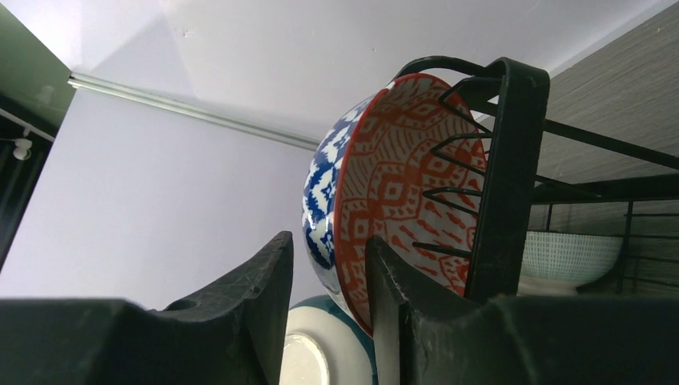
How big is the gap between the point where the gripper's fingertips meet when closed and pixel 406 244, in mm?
54

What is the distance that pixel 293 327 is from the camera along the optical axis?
0.755ft

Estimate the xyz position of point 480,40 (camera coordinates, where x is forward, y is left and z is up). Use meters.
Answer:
(0.474, -0.201, 0.216)

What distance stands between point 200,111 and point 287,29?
0.481 m

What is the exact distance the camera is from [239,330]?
0.064 metres

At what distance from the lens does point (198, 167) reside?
0.937 m

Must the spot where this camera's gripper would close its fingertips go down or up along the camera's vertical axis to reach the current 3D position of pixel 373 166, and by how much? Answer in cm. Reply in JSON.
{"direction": "up", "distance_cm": 3.3}

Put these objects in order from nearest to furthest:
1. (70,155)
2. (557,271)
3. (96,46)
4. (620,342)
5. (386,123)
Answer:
1. (620,342)
2. (386,123)
3. (557,271)
4. (96,46)
5. (70,155)

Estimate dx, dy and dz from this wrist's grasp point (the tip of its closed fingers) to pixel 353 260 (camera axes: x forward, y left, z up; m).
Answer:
(0.011, -0.011, -0.011)

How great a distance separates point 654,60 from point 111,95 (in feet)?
3.528

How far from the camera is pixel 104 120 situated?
0.896 meters

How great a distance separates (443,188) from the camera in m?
0.177

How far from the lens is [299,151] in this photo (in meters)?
1.007

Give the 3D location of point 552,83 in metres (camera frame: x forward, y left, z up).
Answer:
(0.471, -0.299, 0.156)

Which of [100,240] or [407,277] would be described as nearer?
[407,277]

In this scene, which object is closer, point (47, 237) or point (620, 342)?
point (620, 342)

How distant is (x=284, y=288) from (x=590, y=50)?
1.646 feet

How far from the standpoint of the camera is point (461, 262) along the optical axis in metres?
0.187

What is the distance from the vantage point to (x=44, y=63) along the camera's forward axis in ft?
4.828

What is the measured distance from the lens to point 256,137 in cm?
98.1

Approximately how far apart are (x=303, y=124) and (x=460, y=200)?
2.458 ft

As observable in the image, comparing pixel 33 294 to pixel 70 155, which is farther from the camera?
pixel 70 155

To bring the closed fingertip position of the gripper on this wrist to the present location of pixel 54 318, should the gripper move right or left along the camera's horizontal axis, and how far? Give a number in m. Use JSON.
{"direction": "left", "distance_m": 0.024}

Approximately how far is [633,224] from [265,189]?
812 millimetres

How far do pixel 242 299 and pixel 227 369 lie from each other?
18mm

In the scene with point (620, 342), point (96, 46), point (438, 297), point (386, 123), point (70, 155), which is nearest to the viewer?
point (620, 342)

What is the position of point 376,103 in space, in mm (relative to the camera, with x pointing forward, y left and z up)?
(147, -18, 40)
